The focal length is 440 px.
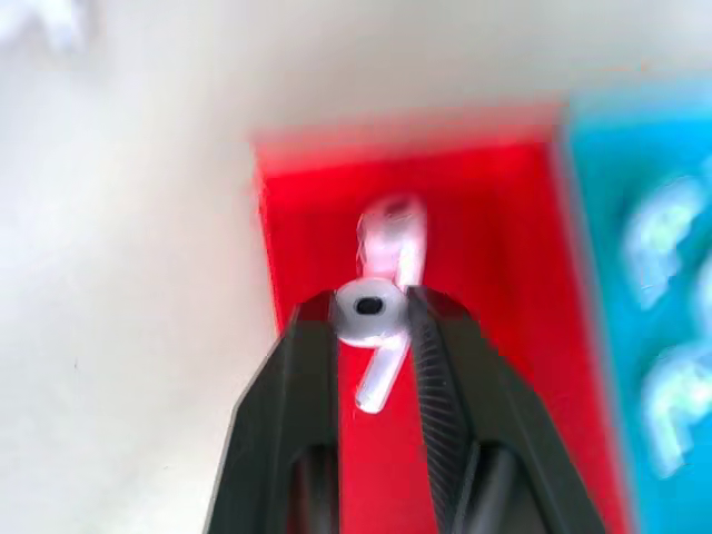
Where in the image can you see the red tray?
(306, 211)

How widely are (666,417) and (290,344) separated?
150 millimetres

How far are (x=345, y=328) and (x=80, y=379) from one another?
0.373 feet

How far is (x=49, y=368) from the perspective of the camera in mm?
154

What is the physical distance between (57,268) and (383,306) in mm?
128

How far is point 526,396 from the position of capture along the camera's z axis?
64 mm

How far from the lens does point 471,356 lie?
6.9cm

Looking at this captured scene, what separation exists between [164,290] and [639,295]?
17.0 centimetres

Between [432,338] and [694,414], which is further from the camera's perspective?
[694,414]

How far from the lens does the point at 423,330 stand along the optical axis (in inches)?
3.35

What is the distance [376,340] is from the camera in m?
0.099

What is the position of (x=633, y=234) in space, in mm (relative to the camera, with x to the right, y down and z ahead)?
(102, -12, 156)

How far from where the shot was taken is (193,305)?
6.12 inches

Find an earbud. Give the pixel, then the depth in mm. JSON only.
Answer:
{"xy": [372, 313], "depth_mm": 99}

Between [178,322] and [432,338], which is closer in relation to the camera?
[432,338]

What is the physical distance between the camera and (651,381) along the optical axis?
0.501 feet

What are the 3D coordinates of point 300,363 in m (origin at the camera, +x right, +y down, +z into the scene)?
(-0.008, 0.015, 0.069)

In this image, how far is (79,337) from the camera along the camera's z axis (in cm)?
15.5
